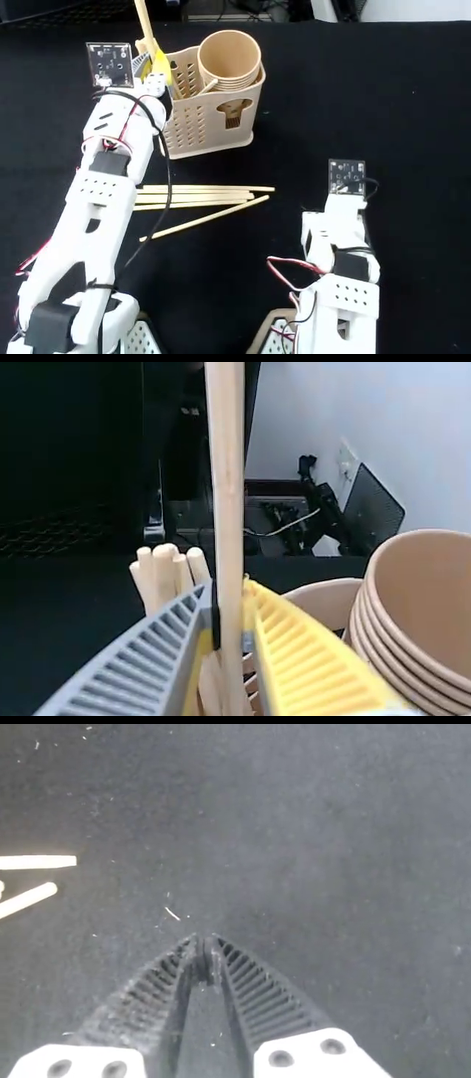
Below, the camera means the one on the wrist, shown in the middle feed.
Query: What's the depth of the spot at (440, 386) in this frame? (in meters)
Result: That's 1.051 m.
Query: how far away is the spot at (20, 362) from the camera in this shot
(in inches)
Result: Somewhere near 15.0 in.
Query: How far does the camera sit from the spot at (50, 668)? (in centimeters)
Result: Maybe 31.8 cm.
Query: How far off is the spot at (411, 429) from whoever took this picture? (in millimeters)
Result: That's 1171 mm.
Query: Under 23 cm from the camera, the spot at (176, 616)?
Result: yes
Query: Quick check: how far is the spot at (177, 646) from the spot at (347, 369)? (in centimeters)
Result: roughly 151.0 cm
